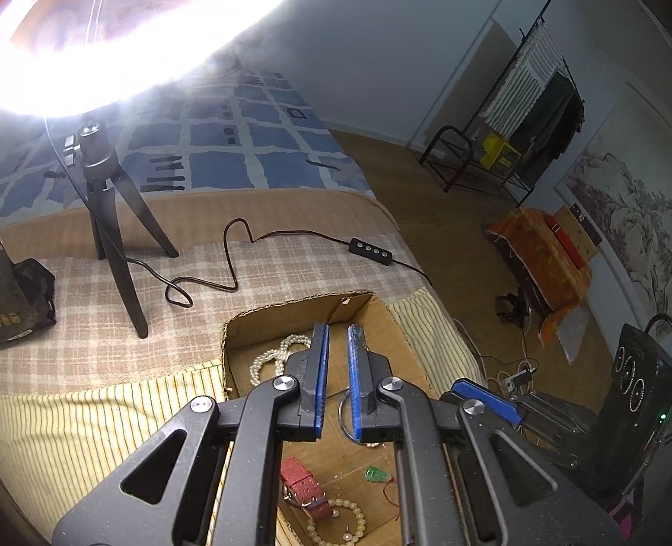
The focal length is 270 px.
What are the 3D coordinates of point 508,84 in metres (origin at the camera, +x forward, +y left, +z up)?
(1.100, -1.100, 1.187)

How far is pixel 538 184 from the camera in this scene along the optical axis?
2386 mm

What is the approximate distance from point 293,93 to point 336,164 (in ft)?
1.804

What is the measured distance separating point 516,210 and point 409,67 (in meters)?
1.130

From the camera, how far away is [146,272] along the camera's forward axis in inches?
10.19

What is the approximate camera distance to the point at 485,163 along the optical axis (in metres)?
1.683

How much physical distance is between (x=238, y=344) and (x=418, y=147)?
2.144 meters

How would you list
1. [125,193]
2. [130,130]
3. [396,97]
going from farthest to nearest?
[396,97] → [130,130] → [125,193]

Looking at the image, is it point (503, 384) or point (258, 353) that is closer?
point (258, 353)

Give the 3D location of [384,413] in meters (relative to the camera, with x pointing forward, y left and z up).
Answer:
(0.071, -0.014, -0.042)

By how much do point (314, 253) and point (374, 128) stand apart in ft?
5.443

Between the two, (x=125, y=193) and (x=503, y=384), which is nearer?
(x=125, y=193)

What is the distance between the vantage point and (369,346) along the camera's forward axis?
30.2cm

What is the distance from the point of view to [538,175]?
1801 millimetres

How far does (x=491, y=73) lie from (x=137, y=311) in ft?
8.160

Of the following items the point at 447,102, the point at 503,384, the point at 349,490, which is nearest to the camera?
the point at 349,490

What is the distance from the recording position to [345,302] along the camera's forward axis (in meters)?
0.274

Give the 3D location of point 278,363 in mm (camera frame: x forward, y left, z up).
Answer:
(254, 57, -91)

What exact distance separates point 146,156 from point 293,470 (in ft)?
1.796

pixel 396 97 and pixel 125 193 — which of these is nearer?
pixel 125 193

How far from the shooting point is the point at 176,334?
0.779 feet

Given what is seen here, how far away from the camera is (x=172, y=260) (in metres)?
0.283

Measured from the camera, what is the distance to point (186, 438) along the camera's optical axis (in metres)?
0.056
